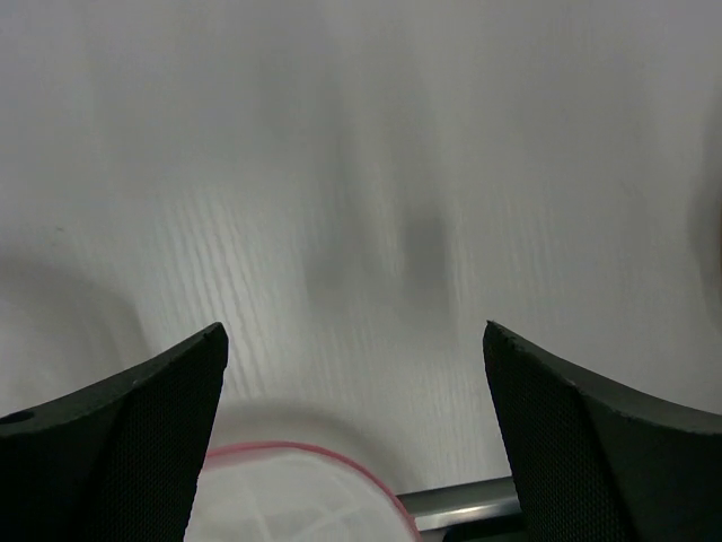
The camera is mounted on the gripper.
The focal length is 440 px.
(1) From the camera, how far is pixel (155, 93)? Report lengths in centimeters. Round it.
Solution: About 19cm
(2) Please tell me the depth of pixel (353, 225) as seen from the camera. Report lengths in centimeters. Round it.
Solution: About 20cm
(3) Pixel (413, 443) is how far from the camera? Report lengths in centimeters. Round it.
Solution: About 22cm
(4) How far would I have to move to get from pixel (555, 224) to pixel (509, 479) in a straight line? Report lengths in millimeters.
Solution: About 133mm
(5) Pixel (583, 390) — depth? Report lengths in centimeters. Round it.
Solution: About 9cm
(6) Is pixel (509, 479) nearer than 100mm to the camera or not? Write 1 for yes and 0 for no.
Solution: 0
